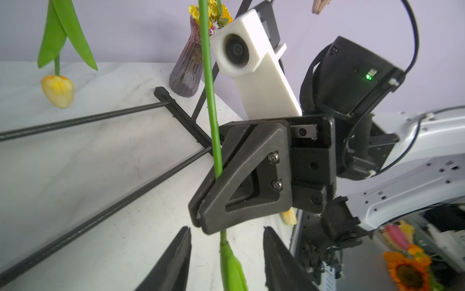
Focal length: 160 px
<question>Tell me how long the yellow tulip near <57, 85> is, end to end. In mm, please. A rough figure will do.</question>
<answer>58</answer>
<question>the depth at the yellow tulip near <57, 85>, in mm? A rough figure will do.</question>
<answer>280</answer>
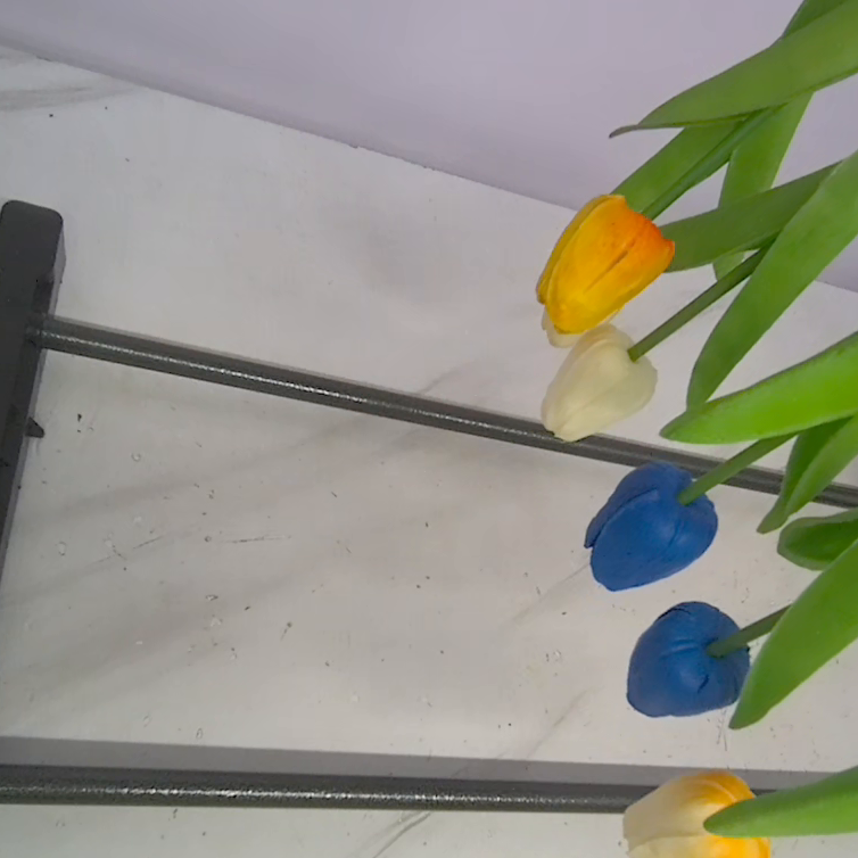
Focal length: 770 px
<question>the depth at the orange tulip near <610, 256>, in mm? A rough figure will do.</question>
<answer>236</answer>
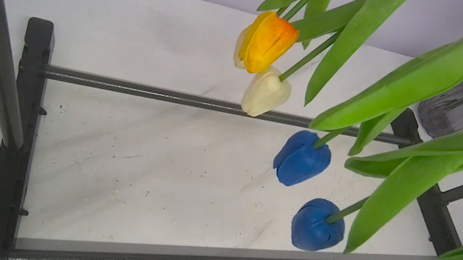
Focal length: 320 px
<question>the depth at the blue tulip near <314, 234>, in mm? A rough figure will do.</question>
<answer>246</answer>
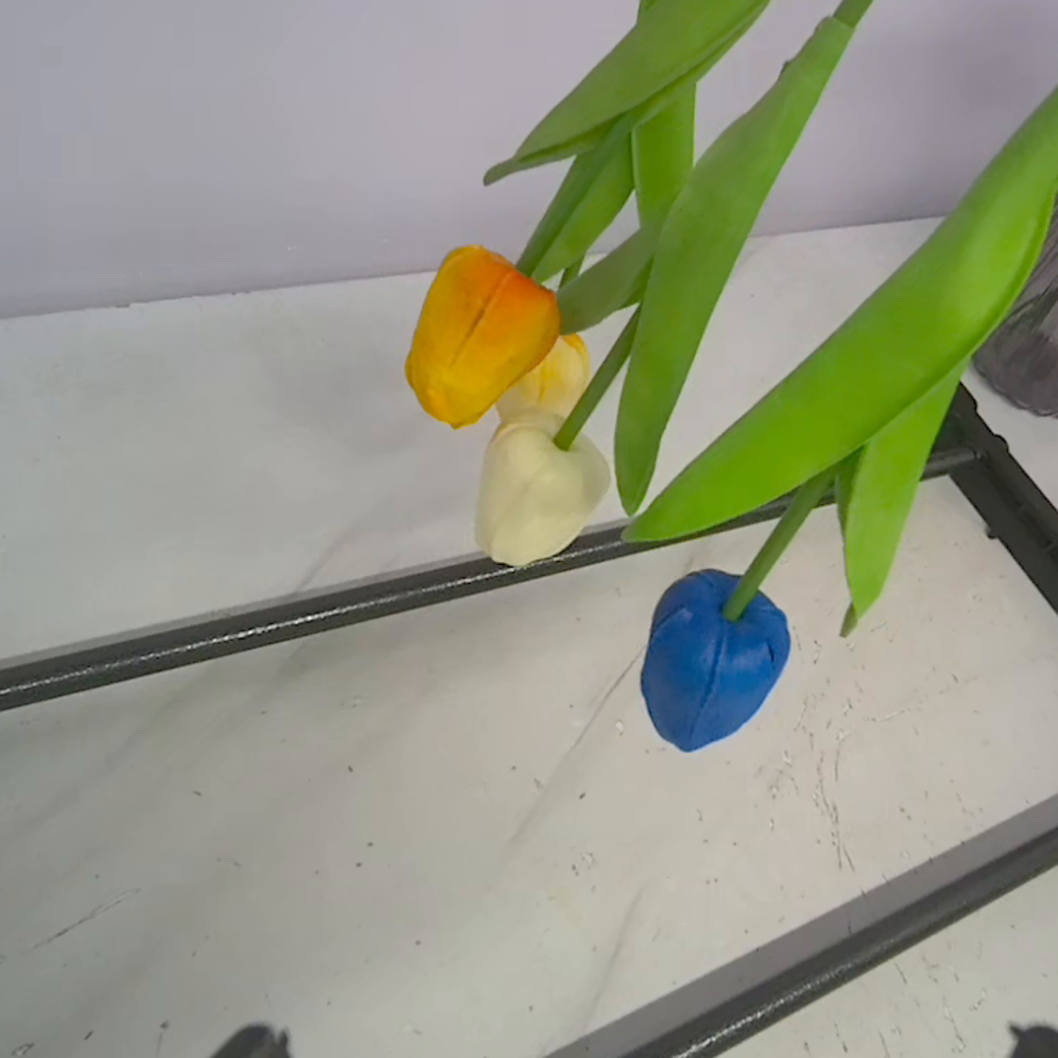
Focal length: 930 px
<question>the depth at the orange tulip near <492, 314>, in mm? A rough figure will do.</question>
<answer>224</answer>
